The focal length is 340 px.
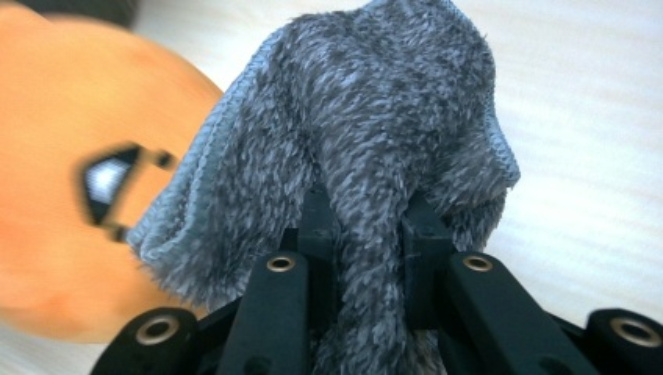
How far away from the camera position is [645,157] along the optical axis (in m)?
0.188

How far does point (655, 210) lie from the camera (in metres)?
0.175

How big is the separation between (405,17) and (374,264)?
7.3cm

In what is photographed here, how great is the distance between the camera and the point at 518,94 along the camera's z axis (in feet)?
0.705

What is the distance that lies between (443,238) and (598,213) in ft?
0.512

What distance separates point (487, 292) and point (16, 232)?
0.154 meters

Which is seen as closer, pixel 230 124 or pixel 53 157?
pixel 230 124

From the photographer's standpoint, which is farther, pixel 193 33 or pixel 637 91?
pixel 193 33

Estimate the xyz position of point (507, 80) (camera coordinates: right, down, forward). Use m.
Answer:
(0.115, -0.070, 0.221)

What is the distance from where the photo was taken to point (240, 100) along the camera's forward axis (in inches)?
3.56

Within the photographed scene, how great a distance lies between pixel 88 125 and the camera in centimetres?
13.5

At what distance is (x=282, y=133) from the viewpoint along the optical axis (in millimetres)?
93

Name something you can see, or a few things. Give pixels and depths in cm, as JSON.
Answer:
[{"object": "orange plush", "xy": [63, 235], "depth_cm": 12.6}, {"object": "grey cloth", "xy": [376, 141], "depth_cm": 8.2}]

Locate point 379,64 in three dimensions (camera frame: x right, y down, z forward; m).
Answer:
(0.013, -0.033, 0.091)

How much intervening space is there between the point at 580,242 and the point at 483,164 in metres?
0.119

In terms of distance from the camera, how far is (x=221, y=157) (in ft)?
0.289

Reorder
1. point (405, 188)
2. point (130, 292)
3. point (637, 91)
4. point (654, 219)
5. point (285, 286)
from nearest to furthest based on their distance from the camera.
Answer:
point (285, 286)
point (405, 188)
point (130, 292)
point (654, 219)
point (637, 91)

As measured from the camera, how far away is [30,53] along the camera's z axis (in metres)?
0.135
